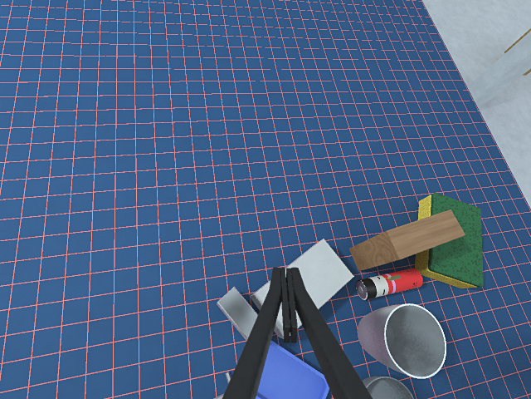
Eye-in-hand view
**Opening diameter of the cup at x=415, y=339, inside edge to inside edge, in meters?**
0.055 m.

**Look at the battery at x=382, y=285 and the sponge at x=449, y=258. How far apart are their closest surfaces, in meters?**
0.008 m.

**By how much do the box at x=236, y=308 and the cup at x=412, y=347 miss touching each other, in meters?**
0.097 m.

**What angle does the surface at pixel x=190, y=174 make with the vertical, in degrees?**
90 degrees.

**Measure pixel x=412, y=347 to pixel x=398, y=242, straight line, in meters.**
0.108 m.

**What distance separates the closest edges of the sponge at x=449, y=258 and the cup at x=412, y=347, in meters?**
0.062 m.

